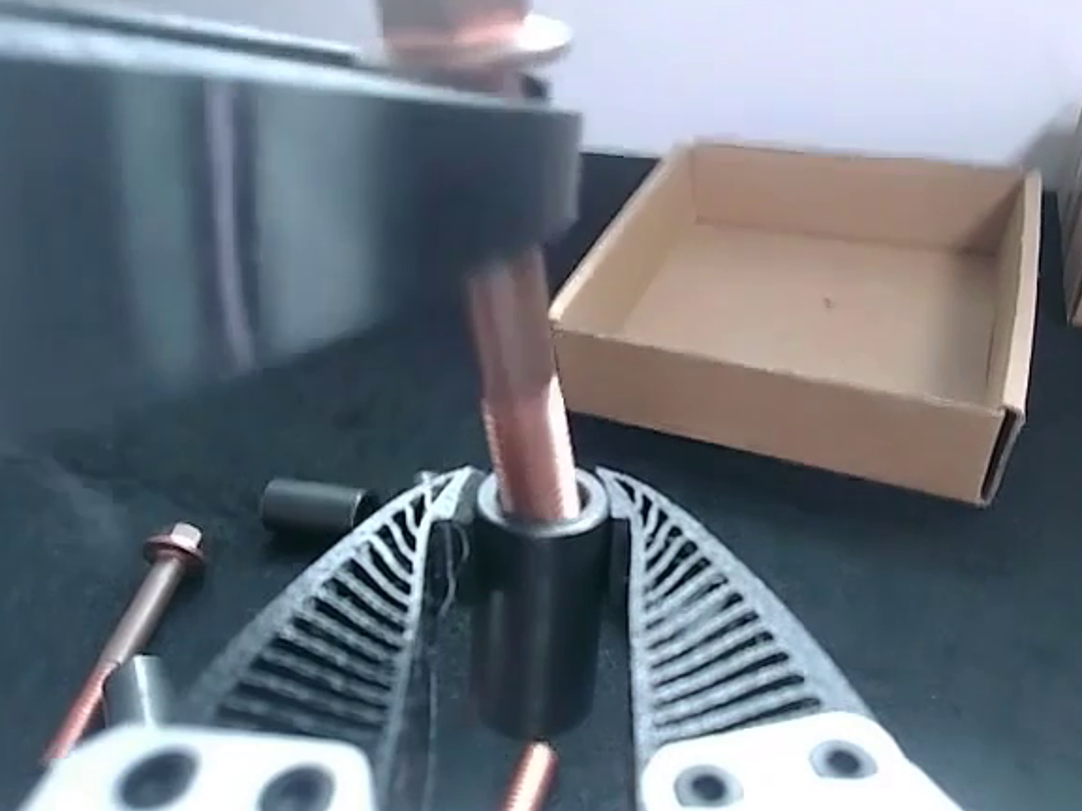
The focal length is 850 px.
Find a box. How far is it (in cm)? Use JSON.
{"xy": [799, 306], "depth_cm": 35.2}
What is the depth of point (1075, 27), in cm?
37.2
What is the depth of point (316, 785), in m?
0.074
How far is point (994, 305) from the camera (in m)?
0.338
